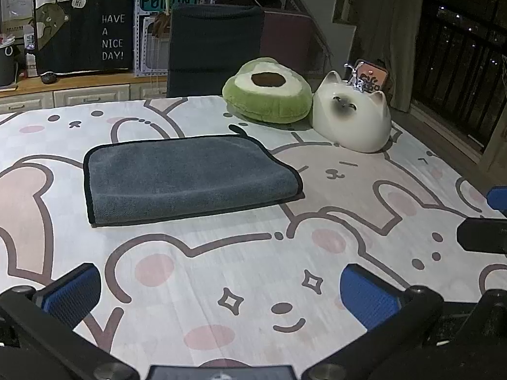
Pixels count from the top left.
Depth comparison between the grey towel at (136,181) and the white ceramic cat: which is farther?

My answer is the white ceramic cat.

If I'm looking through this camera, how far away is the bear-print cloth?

Looks like 15.4 inches.

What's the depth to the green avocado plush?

26.2 inches, roughly.

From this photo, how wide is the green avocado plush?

My estimate is 6.3 inches.

